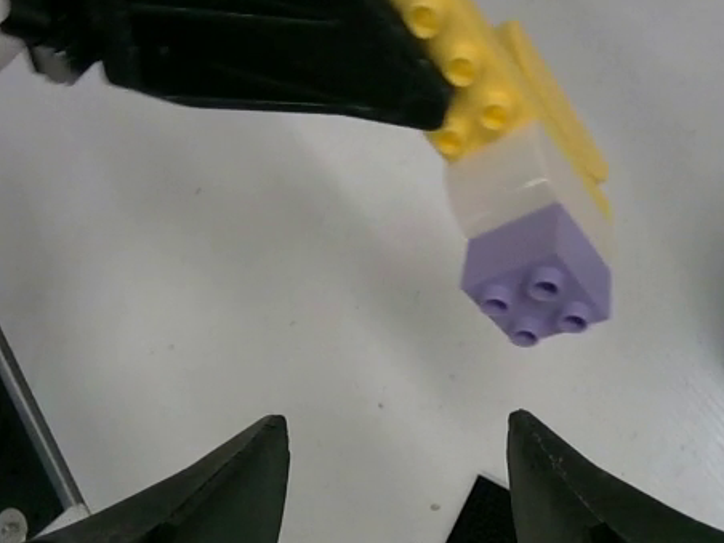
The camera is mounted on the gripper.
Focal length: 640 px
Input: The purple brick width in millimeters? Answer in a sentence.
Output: The purple brick has a width of 38 mm.
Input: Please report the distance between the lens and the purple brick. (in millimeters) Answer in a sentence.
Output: In this image, the depth of the purple brick is roughly 170 mm.
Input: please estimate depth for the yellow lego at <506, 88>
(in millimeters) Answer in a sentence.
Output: The range from the camera to the yellow lego at <506, 88> is 171 mm.
